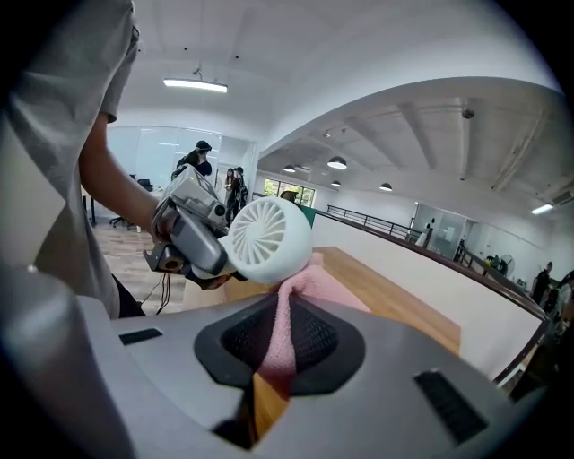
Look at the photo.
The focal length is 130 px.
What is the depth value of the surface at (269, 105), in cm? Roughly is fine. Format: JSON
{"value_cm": 274}
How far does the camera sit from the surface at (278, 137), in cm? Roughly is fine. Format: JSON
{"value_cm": 243}
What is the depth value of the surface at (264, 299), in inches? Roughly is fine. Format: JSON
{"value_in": 4}
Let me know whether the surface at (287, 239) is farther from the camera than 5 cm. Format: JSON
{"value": true}
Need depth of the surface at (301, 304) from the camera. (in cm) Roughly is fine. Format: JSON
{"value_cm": 9}
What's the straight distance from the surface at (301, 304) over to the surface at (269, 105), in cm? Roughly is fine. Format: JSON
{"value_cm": 416}
